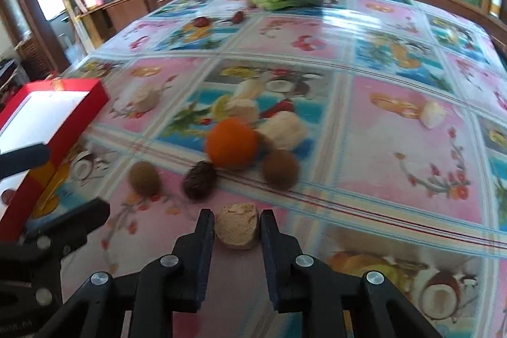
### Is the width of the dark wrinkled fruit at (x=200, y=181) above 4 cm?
No.

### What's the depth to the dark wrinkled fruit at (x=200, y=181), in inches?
Depth: 5.5 in.

